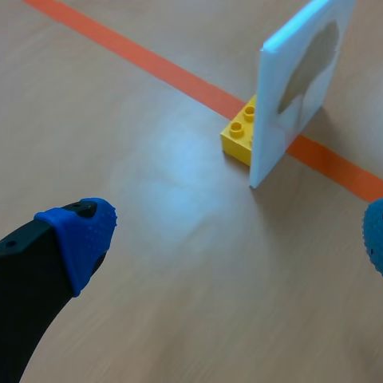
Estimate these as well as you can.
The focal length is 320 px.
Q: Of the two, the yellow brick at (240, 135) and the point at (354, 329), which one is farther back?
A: yellow brick at (240, 135)
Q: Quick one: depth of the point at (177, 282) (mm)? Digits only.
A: 181
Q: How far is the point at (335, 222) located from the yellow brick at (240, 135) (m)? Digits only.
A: 0.079
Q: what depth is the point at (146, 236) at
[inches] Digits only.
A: 7.7
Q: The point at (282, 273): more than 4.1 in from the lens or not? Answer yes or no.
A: Yes
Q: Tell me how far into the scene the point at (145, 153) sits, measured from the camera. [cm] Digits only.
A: 21.8
